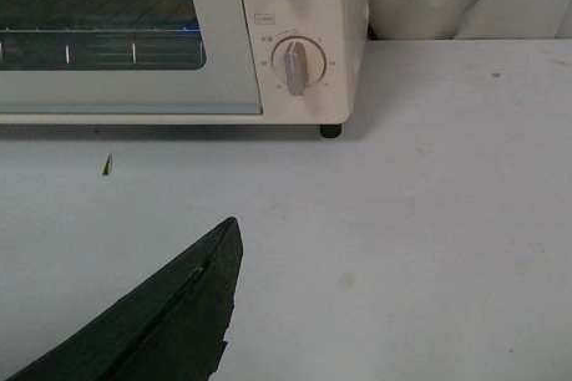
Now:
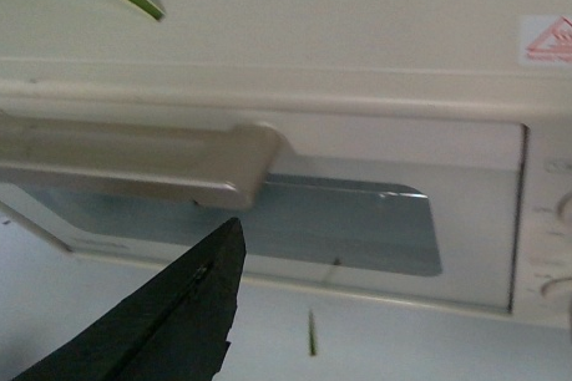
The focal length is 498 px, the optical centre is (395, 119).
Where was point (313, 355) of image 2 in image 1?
[105, 175]
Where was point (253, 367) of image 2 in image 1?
[50, 187]
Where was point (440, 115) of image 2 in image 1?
out of view
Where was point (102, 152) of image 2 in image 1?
out of view
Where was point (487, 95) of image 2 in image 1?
out of view
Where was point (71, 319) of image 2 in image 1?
out of view
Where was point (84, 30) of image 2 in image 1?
out of view
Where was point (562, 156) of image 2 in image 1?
out of view
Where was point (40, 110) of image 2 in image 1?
out of view
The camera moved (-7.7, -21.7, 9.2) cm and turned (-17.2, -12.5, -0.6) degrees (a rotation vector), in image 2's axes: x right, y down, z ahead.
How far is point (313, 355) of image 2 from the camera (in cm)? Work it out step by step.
Same point in image 1: (105, 175)
Lens distortion: small
With the camera's turn undone = (105, 175) rotated by (17.2, 12.5, 0.6) degrees = (234, 23)
Shift in y = 23 - 355 = -332 px
Pixels from centre = 23 - 119 = -96 px
Depth = (focal length * move down - pixels from centre * move ahead) / shift = (498 * (-21.7) - (-96) * 9.2) / (-332) = (-10806.6 - (-883.2)) / (-332) = -9923.4 / (-332) = 29.9 cm
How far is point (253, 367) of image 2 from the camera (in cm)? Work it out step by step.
Same point in image 1: (50, 187)
Lens distortion: small
With the camera's turn undone = (50, 187) rotated by (17.2, 12.5, 0.6) degrees = (191, 34)
Shift in y = 34 - 367 = -333 px
Pixels from centre = 34 - 119 = -85 px
Depth = (focal length * move down - pixels from centre * move ahead) / shift = (498 * (-21.7) - (-85) * 9.2) / (-333) = (-10806.6 - (-782)) / (-333) = -10024.6 / (-333) = 30.1 cm
